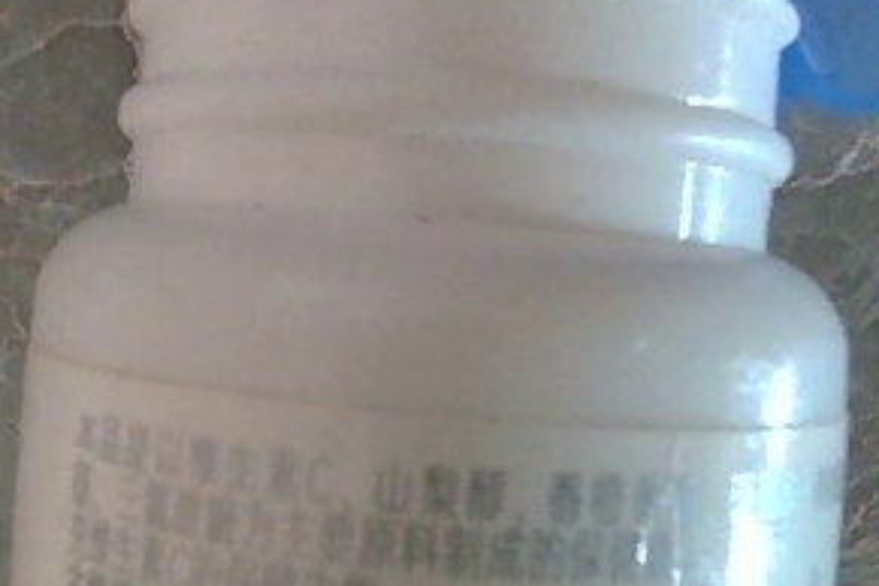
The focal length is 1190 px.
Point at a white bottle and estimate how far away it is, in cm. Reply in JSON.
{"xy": [430, 475], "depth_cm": 5.4}
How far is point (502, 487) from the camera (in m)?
0.055
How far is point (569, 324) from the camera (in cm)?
5.6
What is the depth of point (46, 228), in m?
0.130
